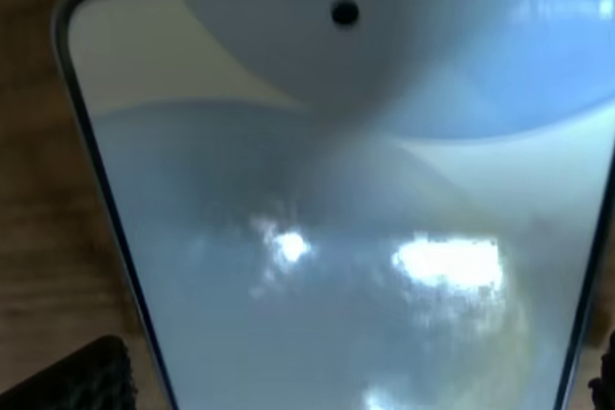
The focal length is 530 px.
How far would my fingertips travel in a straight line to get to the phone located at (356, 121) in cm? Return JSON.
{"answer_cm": 4.8}
